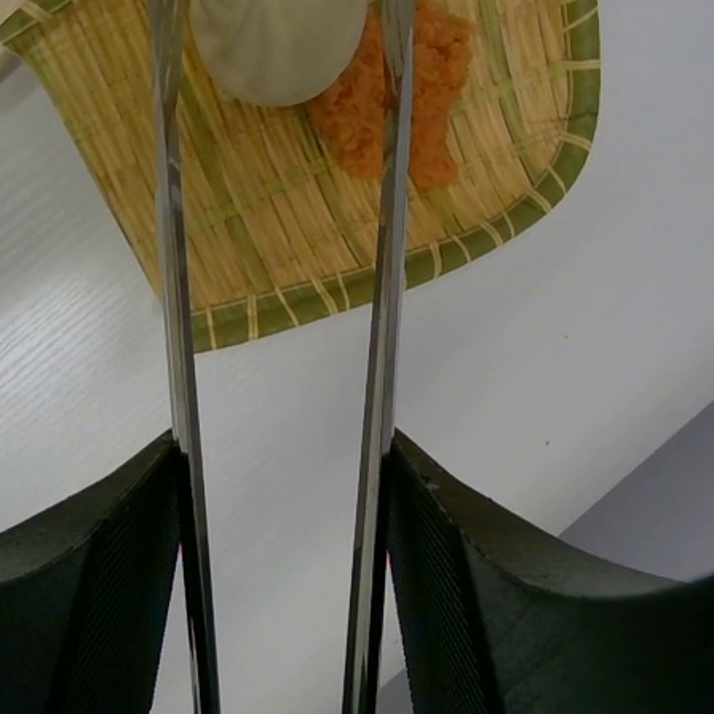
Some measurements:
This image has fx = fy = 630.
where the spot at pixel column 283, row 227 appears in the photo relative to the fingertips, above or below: Above.
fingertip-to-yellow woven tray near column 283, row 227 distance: 0.125 meters.
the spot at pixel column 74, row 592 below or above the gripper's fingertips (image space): Below.
